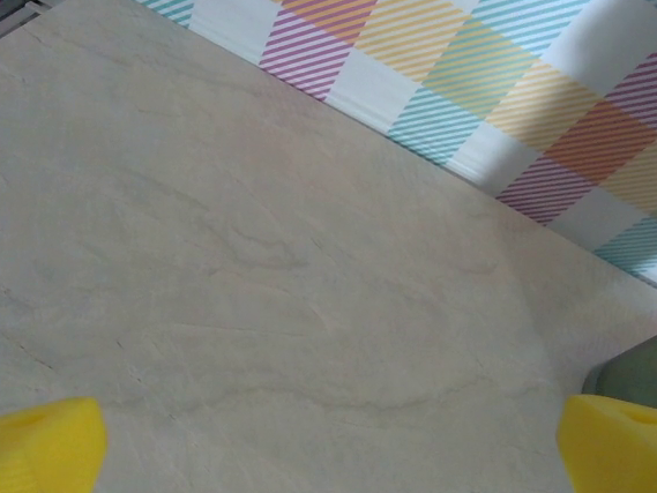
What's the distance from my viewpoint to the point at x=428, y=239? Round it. Roughly 49 cm.
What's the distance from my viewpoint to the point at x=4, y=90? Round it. Roughly 37 cm.
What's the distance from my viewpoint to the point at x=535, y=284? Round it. Roughly 53 cm.
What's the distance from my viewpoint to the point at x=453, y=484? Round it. Roughly 34 cm.
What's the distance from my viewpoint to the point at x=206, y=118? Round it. Roughly 45 cm.
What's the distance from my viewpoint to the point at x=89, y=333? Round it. Roughly 29 cm.
